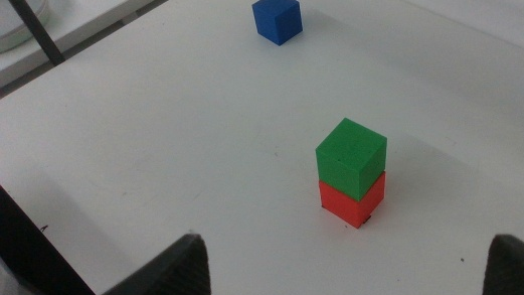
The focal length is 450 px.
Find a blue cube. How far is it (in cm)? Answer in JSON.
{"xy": [276, 8], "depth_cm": 65.2}
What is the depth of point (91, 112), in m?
0.625
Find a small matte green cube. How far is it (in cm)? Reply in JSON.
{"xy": [352, 150], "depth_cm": 42.9}
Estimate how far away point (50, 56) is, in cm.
67.7
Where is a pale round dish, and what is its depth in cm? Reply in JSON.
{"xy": [14, 31], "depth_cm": 71.0}
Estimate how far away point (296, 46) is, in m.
0.670
